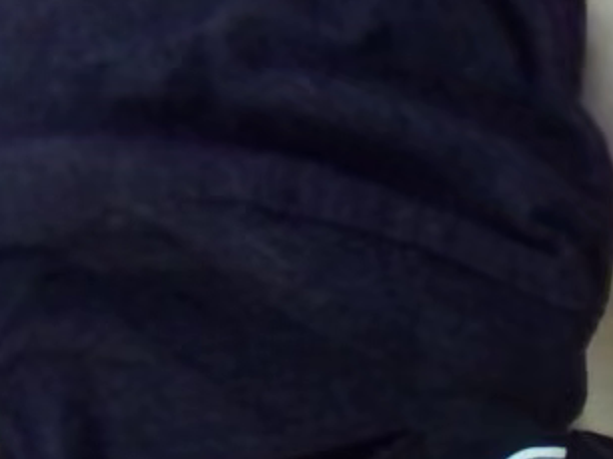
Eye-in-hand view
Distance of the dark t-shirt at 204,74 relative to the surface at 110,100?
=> The real-world distance between the surface at 110,100 and the dark t-shirt at 204,74 is approximately 0.04 metres.
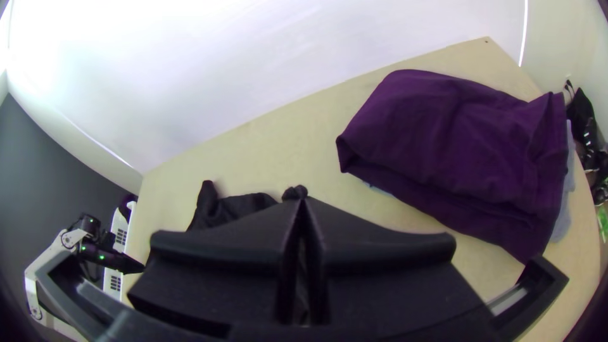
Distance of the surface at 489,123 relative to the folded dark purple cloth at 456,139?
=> The real-world distance between the folded dark purple cloth at 456,139 and the surface at 489,123 is approximately 0.05 metres.
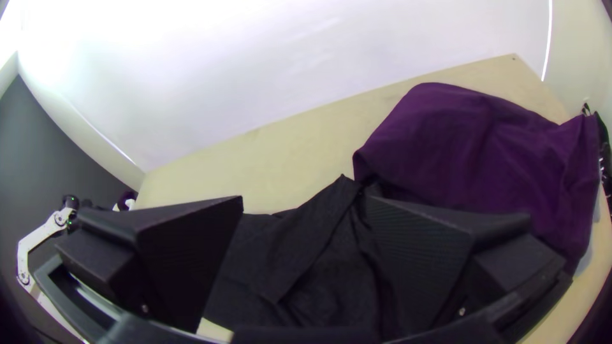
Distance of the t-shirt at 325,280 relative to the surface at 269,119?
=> The real-world distance between the surface at 269,119 and the t-shirt at 325,280 is approximately 0.48 metres.
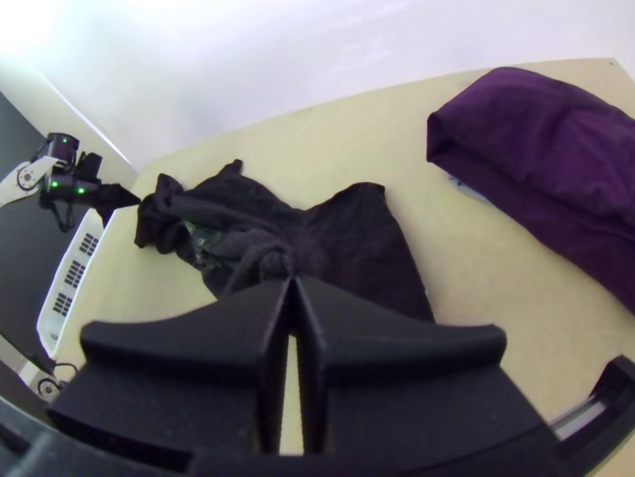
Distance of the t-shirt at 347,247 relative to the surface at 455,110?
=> The real-world distance between the surface at 455,110 and the t-shirt at 347,247 is approximately 0.18 metres.
